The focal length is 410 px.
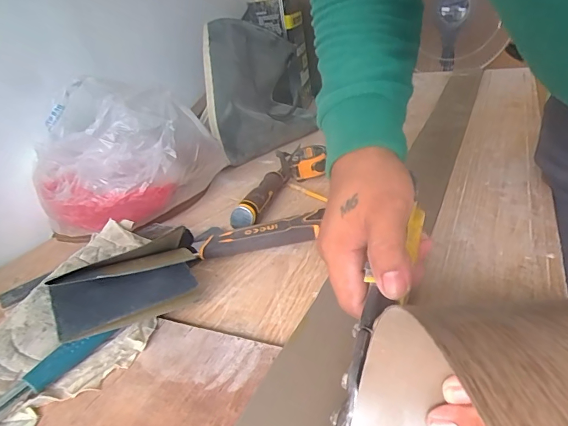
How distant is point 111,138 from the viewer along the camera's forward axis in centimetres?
49.8

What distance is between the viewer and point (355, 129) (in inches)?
11.96

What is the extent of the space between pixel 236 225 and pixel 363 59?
256 mm

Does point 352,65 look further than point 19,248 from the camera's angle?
No

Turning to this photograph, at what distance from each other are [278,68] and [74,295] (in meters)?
0.569

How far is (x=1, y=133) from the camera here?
0.500 m

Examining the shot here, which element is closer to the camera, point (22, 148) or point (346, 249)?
point (346, 249)

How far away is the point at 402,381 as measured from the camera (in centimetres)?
21.2

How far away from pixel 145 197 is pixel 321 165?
10.02 inches

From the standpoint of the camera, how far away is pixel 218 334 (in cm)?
34.7

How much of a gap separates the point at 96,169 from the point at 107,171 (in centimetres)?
1.8

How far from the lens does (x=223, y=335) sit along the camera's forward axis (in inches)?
13.55

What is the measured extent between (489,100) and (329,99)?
0.697m

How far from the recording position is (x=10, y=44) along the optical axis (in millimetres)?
515

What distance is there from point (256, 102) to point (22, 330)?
486mm

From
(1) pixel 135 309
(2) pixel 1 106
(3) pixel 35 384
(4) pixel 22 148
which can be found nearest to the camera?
(3) pixel 35 384

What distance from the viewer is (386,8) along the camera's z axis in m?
0.338

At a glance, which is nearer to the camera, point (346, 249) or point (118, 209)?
point (346, 249)

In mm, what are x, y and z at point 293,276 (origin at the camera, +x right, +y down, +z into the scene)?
(11, 65, 419)

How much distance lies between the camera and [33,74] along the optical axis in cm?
56.8

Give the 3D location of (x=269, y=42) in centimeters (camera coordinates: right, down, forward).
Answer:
(-2.3, -30.6, 74.3)

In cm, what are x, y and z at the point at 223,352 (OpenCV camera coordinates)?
(-4.6, 11.0, 32.6)

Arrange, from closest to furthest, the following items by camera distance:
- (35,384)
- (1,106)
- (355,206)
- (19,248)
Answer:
1. (355,206)
2. (35,384)
3. (1,106)
4. (19,248)
